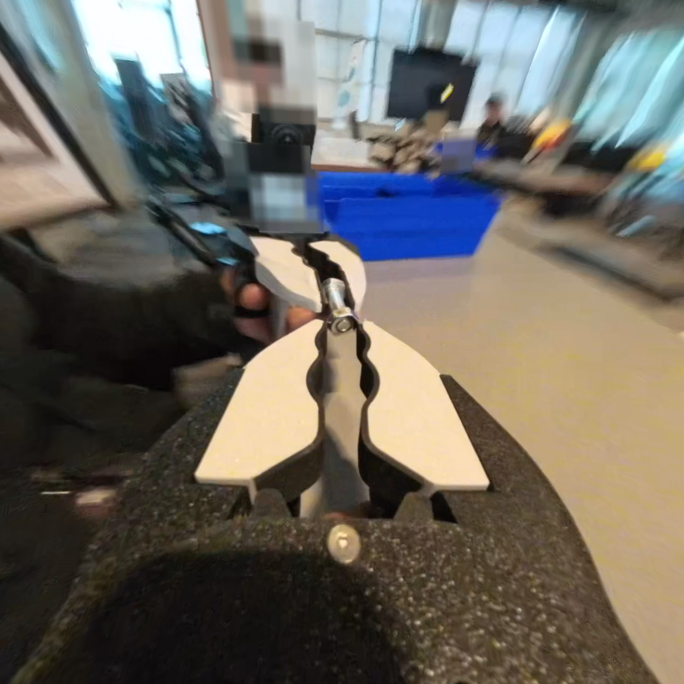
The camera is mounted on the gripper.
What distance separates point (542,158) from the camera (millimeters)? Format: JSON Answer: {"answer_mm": 3177}
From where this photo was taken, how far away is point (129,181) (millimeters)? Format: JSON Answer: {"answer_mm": 3241}
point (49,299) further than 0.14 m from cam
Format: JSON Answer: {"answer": true}
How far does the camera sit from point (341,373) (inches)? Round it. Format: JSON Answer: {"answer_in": 11}
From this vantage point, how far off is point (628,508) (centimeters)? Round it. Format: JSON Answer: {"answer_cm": 19}
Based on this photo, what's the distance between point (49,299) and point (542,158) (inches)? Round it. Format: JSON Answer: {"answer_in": 170}
